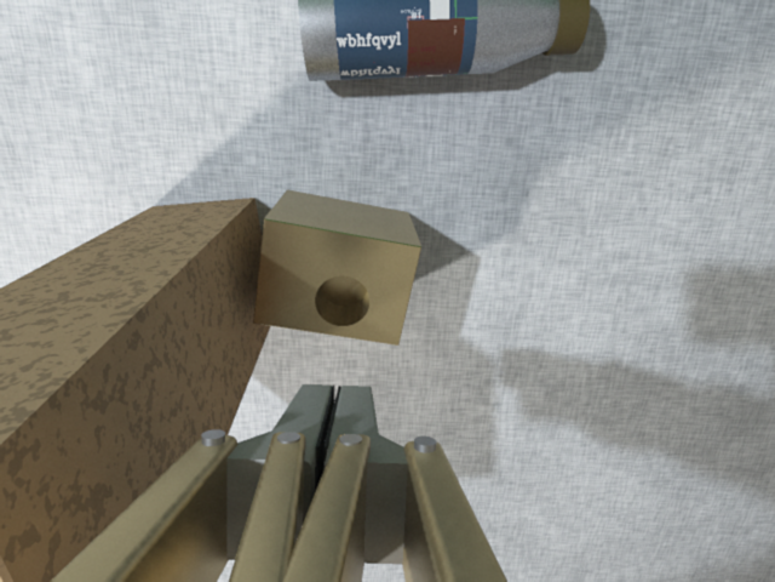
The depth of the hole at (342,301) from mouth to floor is 2.4 cm.
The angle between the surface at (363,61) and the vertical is 46°.
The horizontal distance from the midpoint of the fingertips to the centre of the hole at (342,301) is 0.2 cm.
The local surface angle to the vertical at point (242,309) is 0°.
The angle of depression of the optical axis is 68°.
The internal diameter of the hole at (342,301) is 2.5 cm.
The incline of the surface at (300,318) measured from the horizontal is 0°.
